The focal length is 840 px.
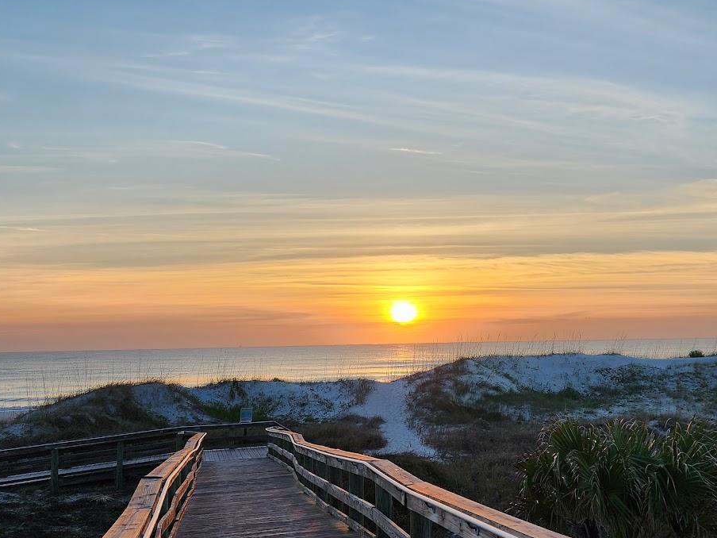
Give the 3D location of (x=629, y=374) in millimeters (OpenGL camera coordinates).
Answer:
(13039, -5124, -38852)

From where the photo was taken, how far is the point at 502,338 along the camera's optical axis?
5227 centimetres

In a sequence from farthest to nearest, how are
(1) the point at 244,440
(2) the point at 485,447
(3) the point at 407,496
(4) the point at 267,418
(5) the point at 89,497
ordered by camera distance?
(4) the point at 267,418 → (1) the point at 244,440 → (2) the point at 485,447 → (5) the point at 89,497 → (3) the point at 407,496

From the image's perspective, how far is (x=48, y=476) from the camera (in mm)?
20383

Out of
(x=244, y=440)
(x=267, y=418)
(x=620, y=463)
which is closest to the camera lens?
(x=620, y=463)

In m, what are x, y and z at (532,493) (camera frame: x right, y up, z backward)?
(2.15, -2.80, -10.07)

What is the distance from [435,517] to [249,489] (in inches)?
418

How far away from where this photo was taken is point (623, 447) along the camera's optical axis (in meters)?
9.59

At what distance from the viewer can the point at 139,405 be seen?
32171 millimetres

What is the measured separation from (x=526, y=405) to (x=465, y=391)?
2.94 m

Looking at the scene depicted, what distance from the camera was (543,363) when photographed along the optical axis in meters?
40.4

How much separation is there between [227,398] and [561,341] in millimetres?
21591

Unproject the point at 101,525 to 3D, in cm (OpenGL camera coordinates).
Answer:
(-477, -483, -1619)

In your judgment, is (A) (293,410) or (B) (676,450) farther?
(A) (293,410)

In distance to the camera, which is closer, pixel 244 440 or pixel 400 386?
pixel 244 440

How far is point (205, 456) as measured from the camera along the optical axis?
2366cm

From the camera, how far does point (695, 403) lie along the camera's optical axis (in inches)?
1190

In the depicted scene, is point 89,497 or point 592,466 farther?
point 89,497

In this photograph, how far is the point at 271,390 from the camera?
126ft

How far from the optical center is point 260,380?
39415 millimetres

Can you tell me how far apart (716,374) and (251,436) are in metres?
22.9

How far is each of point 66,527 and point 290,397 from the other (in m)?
21.9

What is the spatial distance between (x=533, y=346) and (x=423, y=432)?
22.7 metres
